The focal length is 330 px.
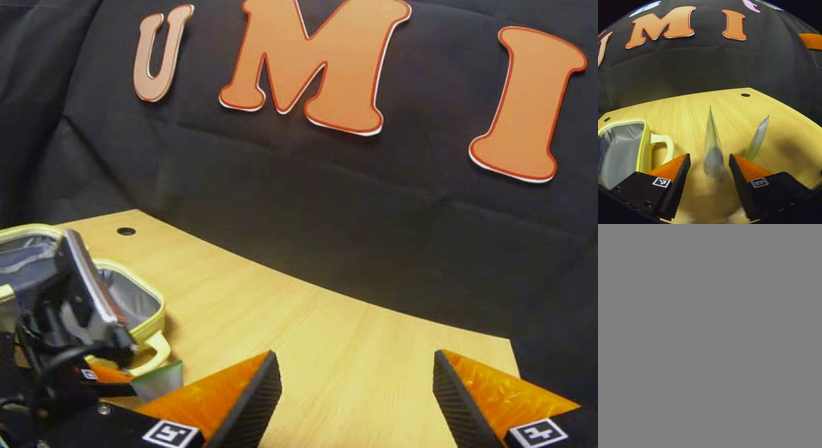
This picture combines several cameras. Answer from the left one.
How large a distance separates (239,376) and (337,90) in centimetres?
53.7

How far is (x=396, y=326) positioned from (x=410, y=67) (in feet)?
1.758

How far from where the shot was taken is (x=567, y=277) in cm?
44.3

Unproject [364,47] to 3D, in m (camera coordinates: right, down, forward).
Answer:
(0.103, -0.353, 0.484)

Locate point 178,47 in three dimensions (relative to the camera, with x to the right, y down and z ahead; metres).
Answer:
(-0.326, -0.491, 0.666)

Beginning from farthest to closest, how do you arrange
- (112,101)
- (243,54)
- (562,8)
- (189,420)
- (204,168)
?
1. (112,101)
2. (204,168)
3. (243,54)
4. (562,8)
5. (189,420)

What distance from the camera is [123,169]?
34.28 inches

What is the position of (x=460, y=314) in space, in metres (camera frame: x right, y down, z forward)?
(0.311, 0.208, 0.564)

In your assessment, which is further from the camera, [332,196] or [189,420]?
[332,196]

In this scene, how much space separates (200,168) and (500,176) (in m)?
0.632

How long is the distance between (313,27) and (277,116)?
21.5cm

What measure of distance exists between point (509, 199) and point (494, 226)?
0.059 meters

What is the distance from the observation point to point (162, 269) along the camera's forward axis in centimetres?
63.4

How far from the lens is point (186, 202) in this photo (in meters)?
0.788

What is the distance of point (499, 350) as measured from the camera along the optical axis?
1.624ft

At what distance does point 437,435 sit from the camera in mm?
315

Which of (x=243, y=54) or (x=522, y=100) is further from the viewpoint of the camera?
(x=243, y=54)

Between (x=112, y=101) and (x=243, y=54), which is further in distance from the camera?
(x=112, y=101)

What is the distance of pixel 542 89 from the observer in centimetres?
37.8

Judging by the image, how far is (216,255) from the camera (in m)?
0.738

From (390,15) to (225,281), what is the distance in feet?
2.148

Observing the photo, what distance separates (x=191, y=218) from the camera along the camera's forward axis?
79.7 centimetres

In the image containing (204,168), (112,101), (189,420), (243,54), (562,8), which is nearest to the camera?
(189,420)
